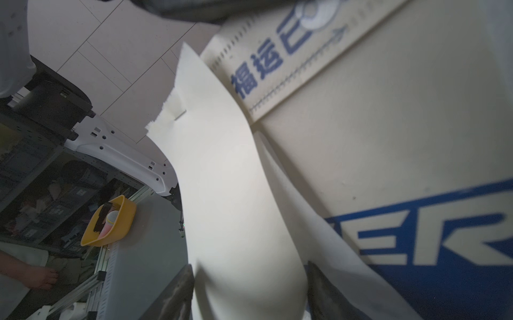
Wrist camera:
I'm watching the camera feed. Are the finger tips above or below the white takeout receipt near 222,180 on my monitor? below
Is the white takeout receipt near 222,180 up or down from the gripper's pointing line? up
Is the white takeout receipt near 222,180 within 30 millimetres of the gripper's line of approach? no
